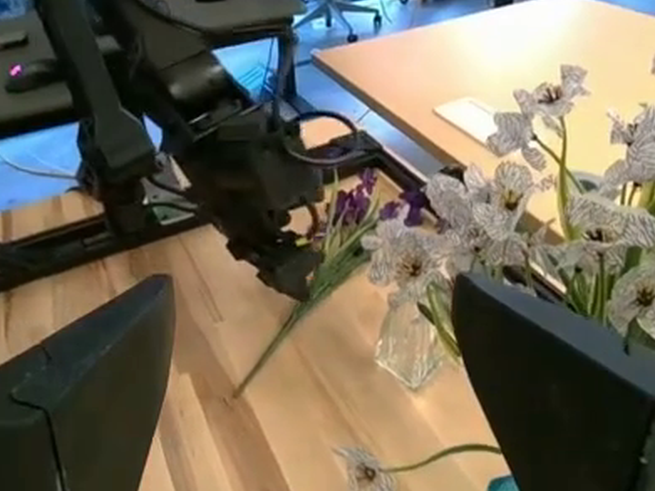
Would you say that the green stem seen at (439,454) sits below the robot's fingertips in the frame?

yes

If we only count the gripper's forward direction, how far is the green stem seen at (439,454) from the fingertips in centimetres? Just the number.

25.9

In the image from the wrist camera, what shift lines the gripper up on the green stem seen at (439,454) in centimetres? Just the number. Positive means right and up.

+13.2, -30.4

